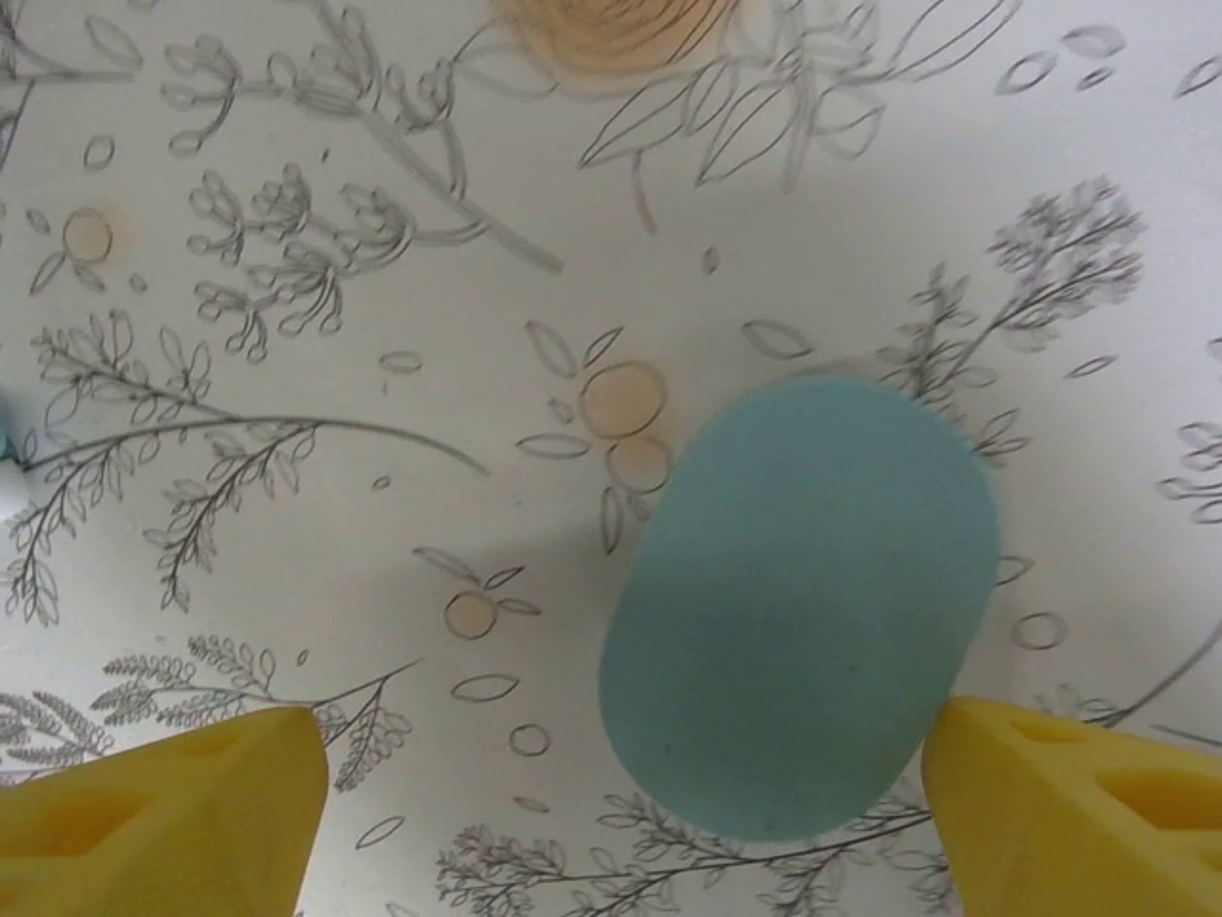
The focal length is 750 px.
1. What's the teal charging case @ [802, 602]'s width?
(1) 4.8 cm
(2) 8.2 cm
(1)
2. Measure longest side of the teal charging case @ [802, 602].
(1) 7.0 cm
(2) 12.3 cm
(1)
3. How far from the camera would you say the teal charging case @ [802, 602] is?
(1) 15.3 cm
(2) 33.4 cm
(3) 22.6 cm
(4) 10.3 cm
(4)
